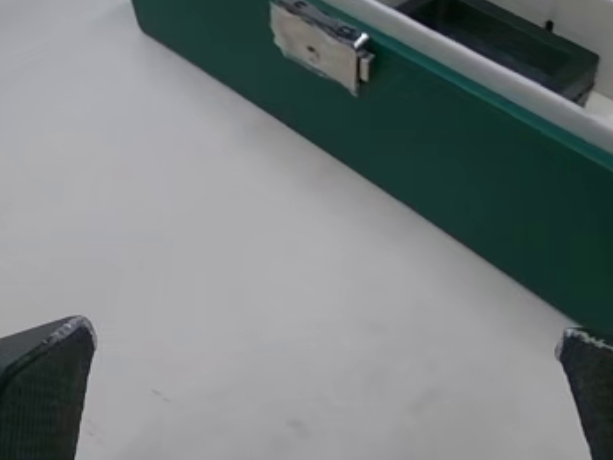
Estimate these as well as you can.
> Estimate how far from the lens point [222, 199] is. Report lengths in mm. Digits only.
228
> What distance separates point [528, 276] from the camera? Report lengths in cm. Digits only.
20.2
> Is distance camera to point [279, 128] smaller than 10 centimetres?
no
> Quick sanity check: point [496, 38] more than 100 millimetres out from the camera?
yes
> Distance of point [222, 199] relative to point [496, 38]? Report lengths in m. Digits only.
0.112
